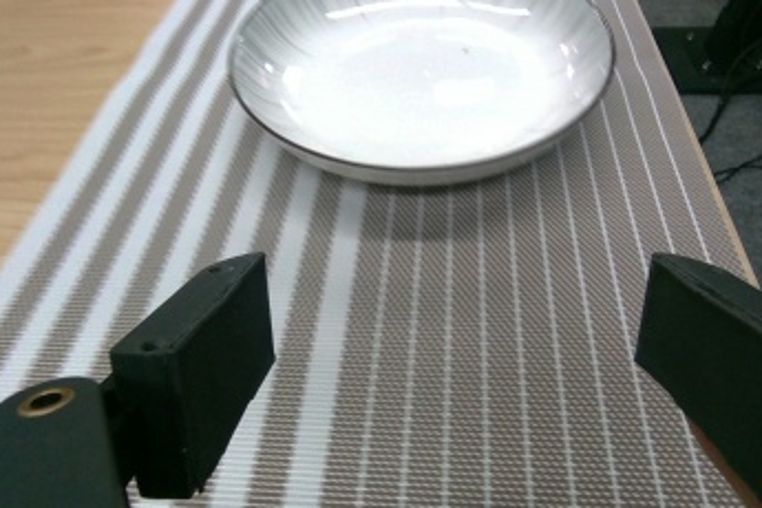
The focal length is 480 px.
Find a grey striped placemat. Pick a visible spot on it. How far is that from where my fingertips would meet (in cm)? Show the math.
Where the fingertips would meet: pixel (453, 286), depth: about 11.2 cm
Grey striped placemat: pixel (447, 305), depth: about 18.2 cm
Ahead = object depth - fingertip depth = 18.2 - 11.2 = 7.0 cm
Right of the fingertips: about 0.3 cm
Down from the fingertips: about 1.3 cm
Total distance = sqrt(ahead^2 + right^2 + down^2) = sqrt(7.0^2 + 0.3^2 + 1.3^2) = 7.1 cm
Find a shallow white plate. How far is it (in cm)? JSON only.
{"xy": [422, 69], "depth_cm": 25.9}
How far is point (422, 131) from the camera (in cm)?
23.2
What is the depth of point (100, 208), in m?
0.22
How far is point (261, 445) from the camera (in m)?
0.16
